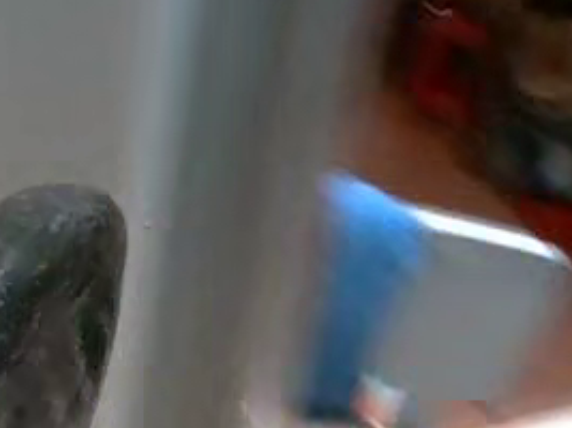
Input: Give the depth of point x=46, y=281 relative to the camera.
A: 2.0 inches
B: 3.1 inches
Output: B
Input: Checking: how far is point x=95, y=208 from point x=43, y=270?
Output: 0.6 inches
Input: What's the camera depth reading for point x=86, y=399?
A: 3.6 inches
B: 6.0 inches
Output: A
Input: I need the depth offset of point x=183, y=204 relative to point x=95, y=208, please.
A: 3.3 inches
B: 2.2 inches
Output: A
